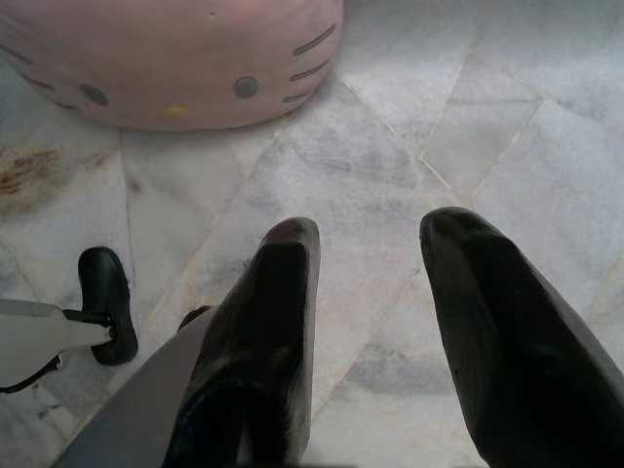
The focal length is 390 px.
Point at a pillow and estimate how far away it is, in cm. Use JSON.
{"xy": [166, 58], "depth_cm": 43.1}
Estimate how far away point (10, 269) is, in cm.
64.8
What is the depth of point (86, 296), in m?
0.615
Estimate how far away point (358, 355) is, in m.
0.634
